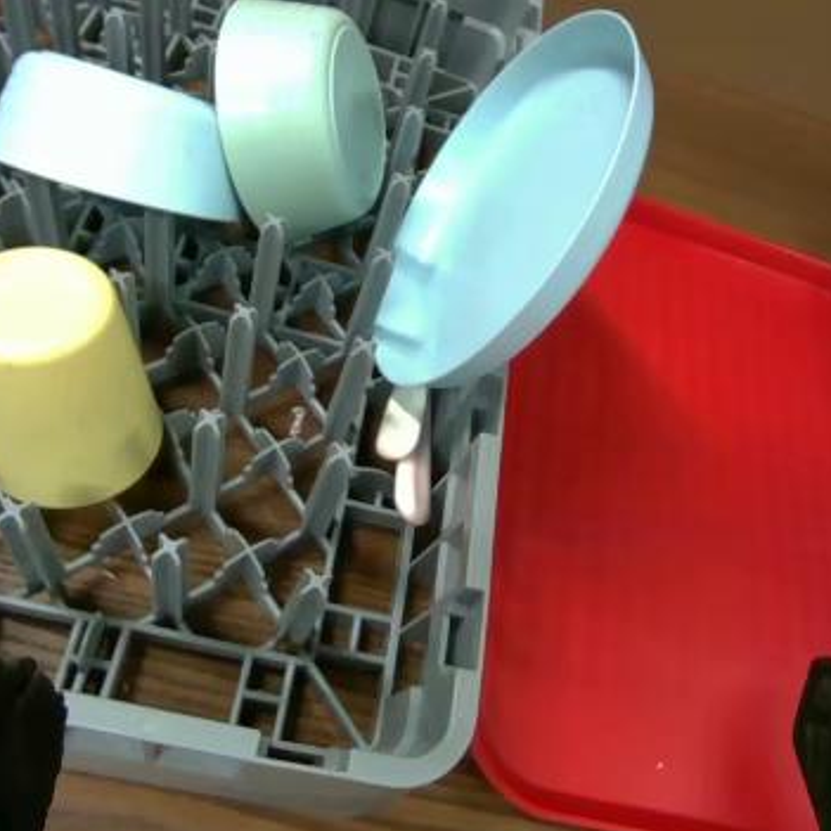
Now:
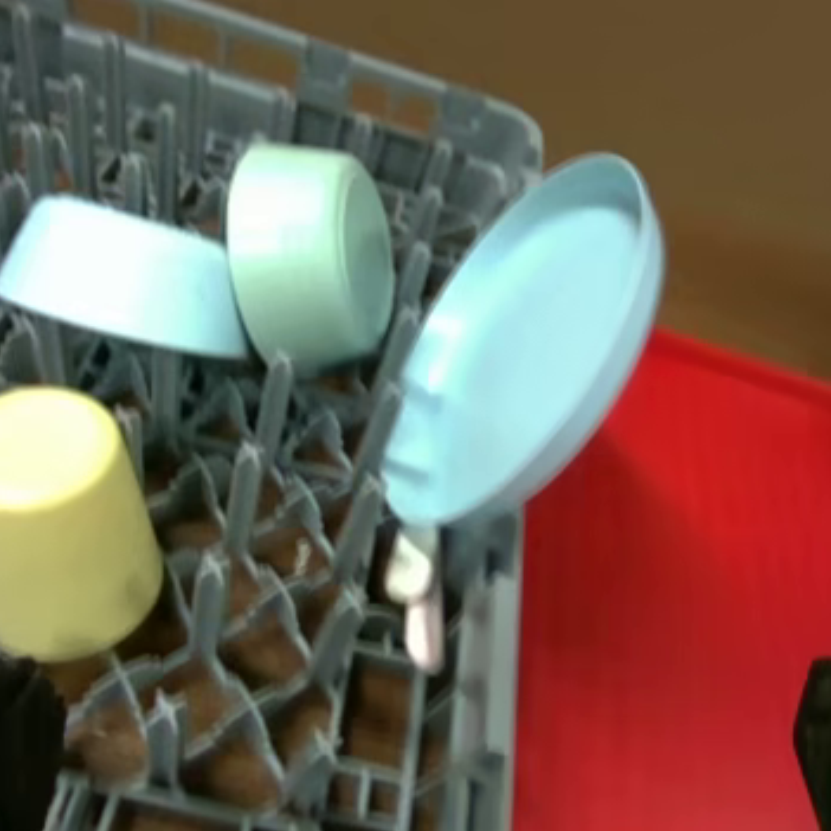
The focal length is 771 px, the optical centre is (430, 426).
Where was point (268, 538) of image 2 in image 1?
[263, 401]
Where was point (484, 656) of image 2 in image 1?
[466, 507]
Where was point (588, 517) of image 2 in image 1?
[574, 386]
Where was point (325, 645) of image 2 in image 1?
[317, 497]
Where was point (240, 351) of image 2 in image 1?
[231, 215]
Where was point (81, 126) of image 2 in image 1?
out of view
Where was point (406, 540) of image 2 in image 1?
[395, 403]
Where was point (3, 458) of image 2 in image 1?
[3, 313]
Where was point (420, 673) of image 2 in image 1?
[408, 525]
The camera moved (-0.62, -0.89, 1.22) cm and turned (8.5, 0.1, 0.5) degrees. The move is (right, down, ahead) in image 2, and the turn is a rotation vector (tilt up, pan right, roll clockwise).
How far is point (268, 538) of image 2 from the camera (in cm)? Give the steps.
Match in image 1: (263, 401)
Lens distortion: small
Without the rotation = (263, 401) rotated by (-8.5, -0.1, -0.5) degrees = (261, 517)
Parallax in y = 517 - 538 = -21 px
Pixels from centre = 517 - 426 = 91 px
Depth = (focal length * move down - pixels from centre * move ahead) / parallax = (771 * (-0.89) - 91 * 1.22) / (-21) = (-686.19 - 111.02) / (-21) = -797.21 / (-21) = 38.0 cm
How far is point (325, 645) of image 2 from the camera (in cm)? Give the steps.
Match in image 1: (317, 497)
Lens distortion: small
Without the rotation = (317, 497) rotated by (-8.5, -0.1, -0.5) degrees = (314, 616)
Parallax in y = 616 - 645 = -29 px
Pixels from centre = 616 - 426 = 190 px
Depth = (focal length * move down - pixels from centre * move ahead) / parallax = (771 * (-0.89) - 190 * 1.22) / (-29) = (-686.19 - 231.8) / (-29) = -917.99 / (-29) = 31.7 cm
